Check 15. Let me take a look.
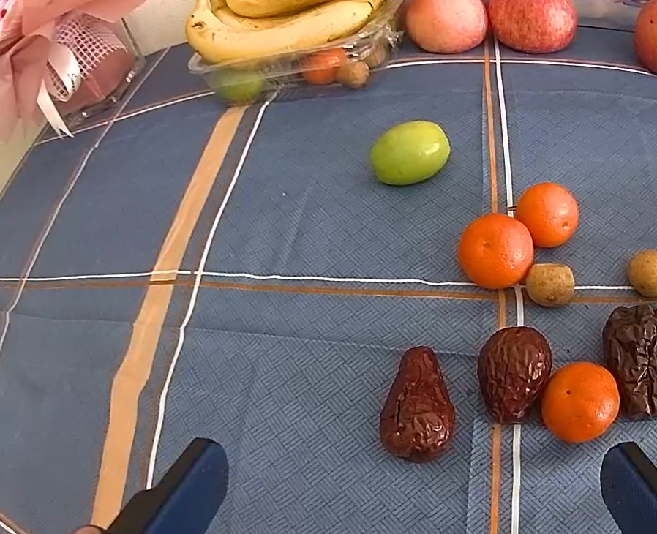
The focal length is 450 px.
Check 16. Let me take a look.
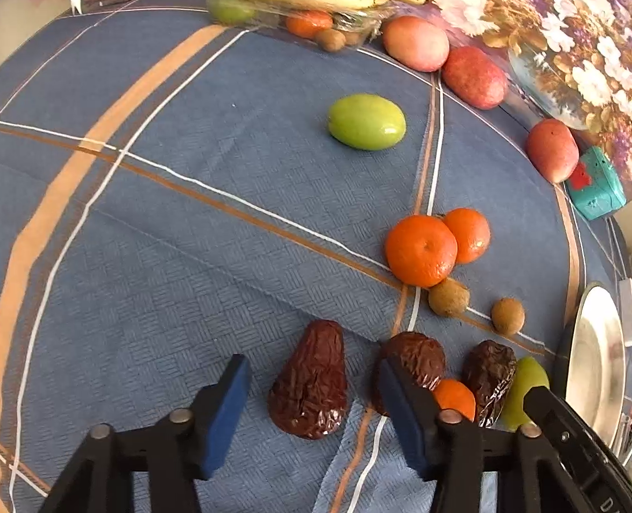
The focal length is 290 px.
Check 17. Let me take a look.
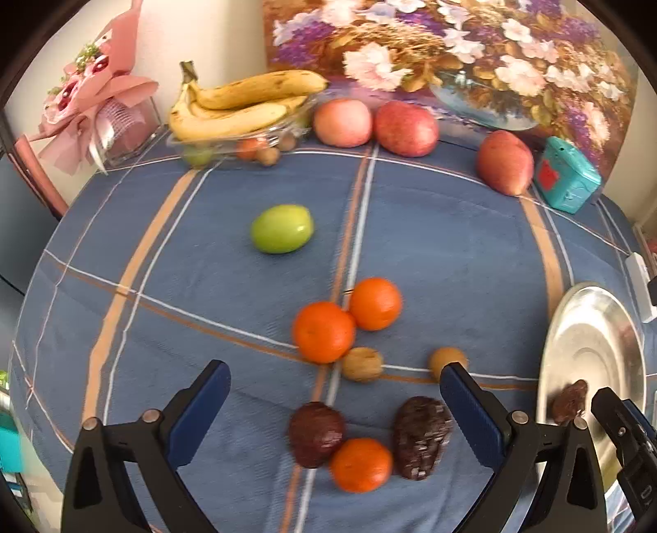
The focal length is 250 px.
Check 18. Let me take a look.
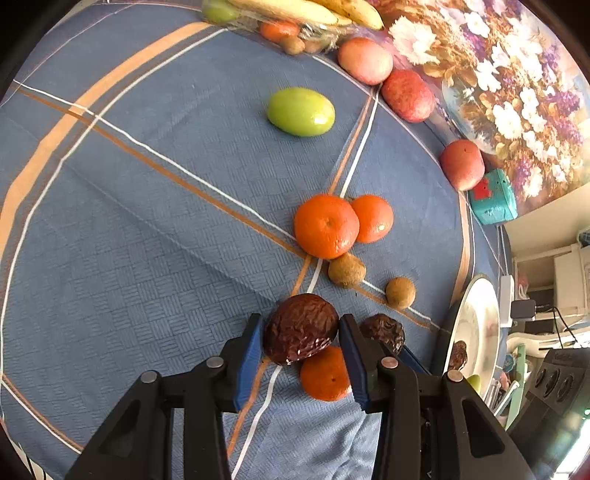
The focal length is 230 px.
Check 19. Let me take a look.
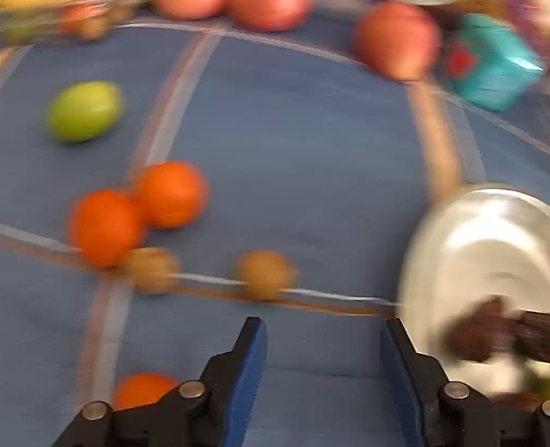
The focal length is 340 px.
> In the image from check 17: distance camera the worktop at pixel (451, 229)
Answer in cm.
around 21.4 centimetres
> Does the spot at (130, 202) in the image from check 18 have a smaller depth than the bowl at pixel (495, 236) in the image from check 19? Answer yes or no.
yes
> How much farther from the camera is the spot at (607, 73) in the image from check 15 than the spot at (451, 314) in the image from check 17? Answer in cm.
12.1 centimetres
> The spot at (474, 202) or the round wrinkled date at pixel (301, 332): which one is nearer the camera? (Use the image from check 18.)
the round wrinkled date at pixel (301, 332)
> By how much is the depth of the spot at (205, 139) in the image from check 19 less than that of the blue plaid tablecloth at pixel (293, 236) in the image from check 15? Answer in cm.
7.6 centimetres
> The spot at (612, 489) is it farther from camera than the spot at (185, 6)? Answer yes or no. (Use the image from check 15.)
no
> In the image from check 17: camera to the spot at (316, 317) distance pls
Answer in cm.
around 15.3 centimetres
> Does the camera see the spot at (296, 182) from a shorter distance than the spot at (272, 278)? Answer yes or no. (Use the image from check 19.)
no
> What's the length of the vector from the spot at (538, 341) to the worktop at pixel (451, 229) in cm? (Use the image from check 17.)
around 13.3 centimetres
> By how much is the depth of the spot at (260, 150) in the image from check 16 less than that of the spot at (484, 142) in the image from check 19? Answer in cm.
10.2 centimetres
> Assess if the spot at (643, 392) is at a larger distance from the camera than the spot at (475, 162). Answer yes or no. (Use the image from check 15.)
no
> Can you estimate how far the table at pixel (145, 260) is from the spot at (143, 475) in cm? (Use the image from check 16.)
around 11.3 centimetres
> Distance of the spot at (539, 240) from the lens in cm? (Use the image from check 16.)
around 21.4 centimetres
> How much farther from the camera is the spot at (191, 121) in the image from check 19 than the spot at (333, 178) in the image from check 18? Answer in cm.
5.2 centimetres
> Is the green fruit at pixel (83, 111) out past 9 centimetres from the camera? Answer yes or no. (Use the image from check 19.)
yes
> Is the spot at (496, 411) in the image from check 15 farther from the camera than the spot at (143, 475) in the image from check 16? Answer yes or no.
yes
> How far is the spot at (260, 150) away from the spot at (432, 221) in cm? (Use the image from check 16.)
around 10.9 centimetres
